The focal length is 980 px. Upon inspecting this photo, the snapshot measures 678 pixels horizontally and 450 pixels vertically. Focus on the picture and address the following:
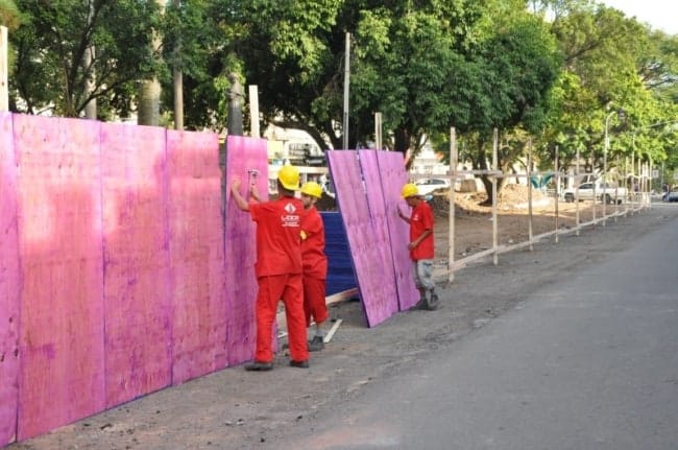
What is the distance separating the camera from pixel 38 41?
729 inches

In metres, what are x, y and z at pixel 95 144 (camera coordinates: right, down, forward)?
(-1.73, -0.57, 6.93)

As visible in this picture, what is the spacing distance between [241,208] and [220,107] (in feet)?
67.6

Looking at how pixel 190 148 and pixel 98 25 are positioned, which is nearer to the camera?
pixel 190 148

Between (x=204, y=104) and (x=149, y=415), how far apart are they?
24.5m

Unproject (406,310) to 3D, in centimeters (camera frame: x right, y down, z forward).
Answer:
(90, 114, 1306)

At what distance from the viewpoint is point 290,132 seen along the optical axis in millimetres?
72125

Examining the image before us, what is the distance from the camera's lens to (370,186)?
12.2 m

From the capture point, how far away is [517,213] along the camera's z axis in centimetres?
4281

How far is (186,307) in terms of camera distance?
319 inches

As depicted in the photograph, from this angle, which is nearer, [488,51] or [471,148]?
[488,51]

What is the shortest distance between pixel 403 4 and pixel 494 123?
542 centimetres

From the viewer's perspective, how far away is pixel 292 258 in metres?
8.59

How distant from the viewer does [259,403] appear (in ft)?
24.6

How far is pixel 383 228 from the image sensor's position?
41.3 ft

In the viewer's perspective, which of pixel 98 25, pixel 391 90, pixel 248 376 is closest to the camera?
pixel 248 376

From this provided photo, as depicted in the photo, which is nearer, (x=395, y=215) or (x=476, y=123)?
(x=395, y=215)

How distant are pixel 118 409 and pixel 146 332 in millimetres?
642

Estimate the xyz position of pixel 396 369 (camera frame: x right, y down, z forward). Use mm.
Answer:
(518, 1287, 8734)

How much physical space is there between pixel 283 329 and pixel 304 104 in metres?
20.5

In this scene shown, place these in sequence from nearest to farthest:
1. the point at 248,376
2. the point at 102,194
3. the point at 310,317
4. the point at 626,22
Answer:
the point at 102,194 < the point at 248,376 < the point at 310,317 < the point at 626,22

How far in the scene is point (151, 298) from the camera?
761cm

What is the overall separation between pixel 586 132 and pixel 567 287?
46.9m
